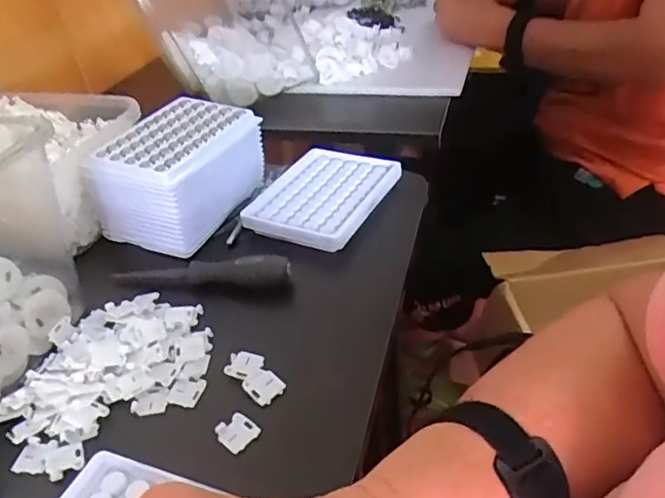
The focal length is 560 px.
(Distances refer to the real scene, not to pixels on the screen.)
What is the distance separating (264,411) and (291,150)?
405 mm

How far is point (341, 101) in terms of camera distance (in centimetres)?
71.7

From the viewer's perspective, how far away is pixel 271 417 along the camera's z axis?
0.337 metres

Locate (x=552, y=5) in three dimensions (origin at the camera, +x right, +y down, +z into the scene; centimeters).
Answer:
(39.7, -44.0, 101.0)

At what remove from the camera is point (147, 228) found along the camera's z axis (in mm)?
467

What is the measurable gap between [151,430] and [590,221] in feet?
2.335

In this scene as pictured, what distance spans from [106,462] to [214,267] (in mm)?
164

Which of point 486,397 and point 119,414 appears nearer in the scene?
point 486,397

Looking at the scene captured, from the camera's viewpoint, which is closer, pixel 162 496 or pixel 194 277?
pixel 162 496

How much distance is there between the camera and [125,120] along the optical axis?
514 mm

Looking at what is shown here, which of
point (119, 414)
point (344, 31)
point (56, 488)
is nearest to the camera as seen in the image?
point (56, 488)

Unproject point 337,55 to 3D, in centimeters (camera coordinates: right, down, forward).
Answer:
(0.7, -24.8, 71.7)

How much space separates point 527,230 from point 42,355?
2.233ft

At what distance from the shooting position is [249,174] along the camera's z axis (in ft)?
1.723

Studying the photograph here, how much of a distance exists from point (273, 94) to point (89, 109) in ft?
0.739

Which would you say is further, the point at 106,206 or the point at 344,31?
the point at 344,31

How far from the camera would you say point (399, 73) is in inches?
30.88

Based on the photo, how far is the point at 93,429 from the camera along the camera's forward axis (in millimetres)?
336

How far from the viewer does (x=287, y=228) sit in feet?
1.518

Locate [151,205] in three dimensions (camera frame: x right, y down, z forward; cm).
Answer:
(-14.4, -3.4, 44.6)

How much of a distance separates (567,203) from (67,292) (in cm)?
66.8

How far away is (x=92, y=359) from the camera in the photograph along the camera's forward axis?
1.185ft

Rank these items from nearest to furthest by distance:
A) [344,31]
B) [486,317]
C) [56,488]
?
1. [56,488]
2. [486,317]
3. [344,31]
